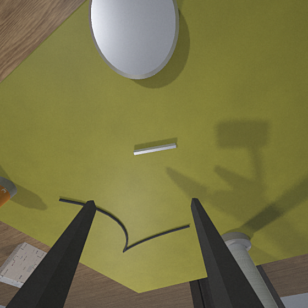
Projected onto the approach axis, the distance from the fingertips to the can at pixel (134, 34) comes to 9.4 centimeters.
Measured against the claw, the driver bit at pixel (154, 148) lies right.
Seen from the wrist camera, the can at pixel (134, 34) is offset from the fingertips by 0.8 centimeters to the left.
